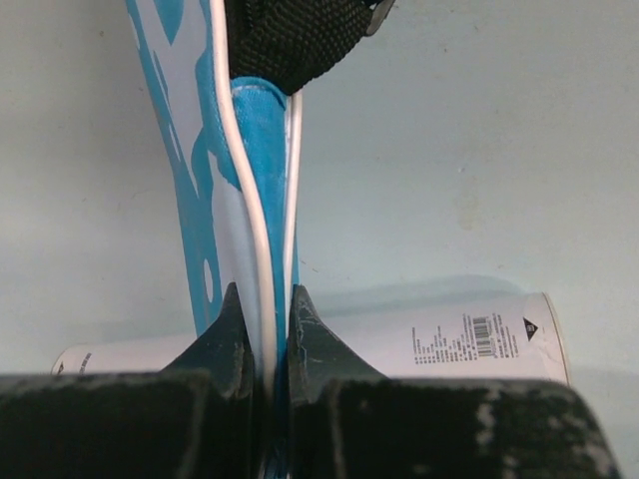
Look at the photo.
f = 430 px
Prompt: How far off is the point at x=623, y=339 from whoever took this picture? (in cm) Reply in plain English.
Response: The point at x=623, y=339 appears at a camera distance of 27.7 cm.

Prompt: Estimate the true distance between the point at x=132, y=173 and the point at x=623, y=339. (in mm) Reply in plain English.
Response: distance from the point at x=132, y=173 to the point at x=623, y=339 is roughly 375 mm

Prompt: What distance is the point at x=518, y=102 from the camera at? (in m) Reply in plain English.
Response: The z-distance from the camera to the point at x=518, y=102 is 0.264 m.

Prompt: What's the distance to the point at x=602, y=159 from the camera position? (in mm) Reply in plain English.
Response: From where the picture was taken, the point at x=602, y=159 is about 259 mm away.

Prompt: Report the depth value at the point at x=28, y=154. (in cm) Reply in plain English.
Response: The estimated depth of the point at x=28, y=154 from the camera is 38.8 cm.

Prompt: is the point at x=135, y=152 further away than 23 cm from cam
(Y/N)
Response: Y

